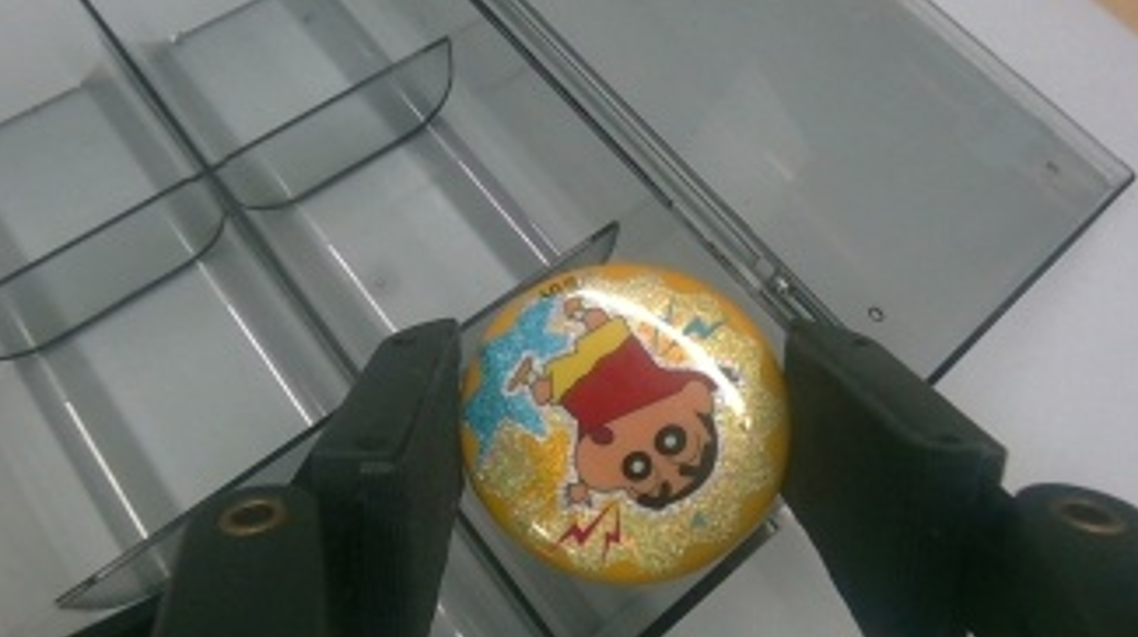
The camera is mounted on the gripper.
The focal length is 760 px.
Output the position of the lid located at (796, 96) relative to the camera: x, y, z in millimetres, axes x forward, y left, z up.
[202, -68, 62]

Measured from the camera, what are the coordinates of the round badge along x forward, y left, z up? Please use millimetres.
[84, -9, -8]

